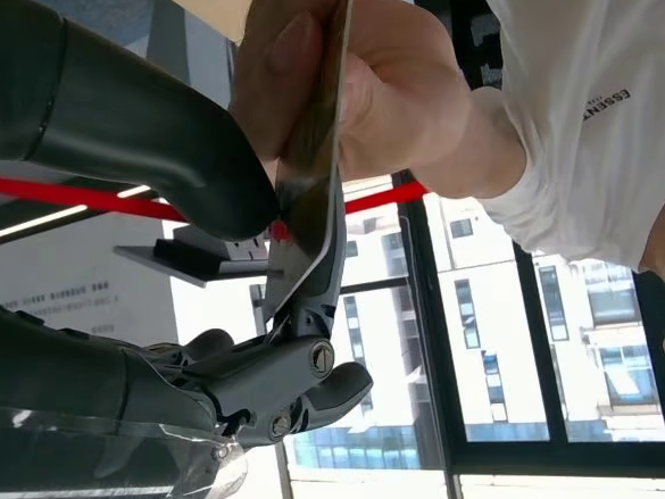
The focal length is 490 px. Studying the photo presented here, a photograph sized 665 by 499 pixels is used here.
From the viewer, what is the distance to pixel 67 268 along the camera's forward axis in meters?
3.35

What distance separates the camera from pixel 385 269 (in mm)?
3947

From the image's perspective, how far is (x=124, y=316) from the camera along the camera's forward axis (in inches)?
124.32

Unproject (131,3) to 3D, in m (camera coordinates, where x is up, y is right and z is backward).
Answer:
(0.872, -0.713, -1.664)

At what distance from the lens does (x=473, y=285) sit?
11.993 ft

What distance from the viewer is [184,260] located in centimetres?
120.9

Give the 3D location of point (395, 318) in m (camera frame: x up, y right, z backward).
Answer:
(-0.539, 0.473, -3.879)

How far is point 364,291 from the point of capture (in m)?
3.99

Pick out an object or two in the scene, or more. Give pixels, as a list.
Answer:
- ID card (314, 190)

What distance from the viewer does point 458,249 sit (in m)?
3.72

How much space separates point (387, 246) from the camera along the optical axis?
3.96 metres
